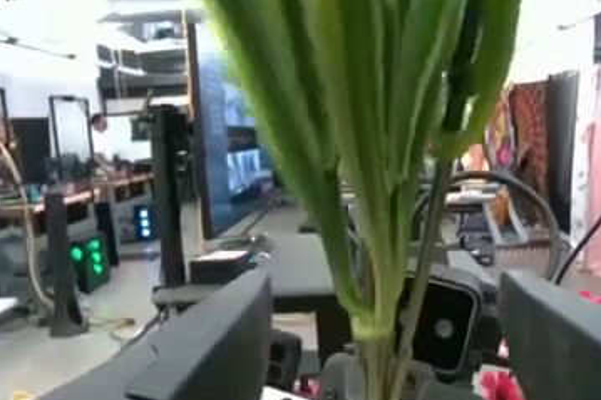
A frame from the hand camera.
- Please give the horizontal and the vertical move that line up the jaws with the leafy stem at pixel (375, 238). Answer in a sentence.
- The end effector points straight at the leafy stem at pixel (375, 238) after shifting 3 mm left and 14 mm up.
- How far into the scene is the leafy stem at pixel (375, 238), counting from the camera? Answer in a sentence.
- From the lens, the leafy stem at pixel (375, 238) is about 107 mm away.
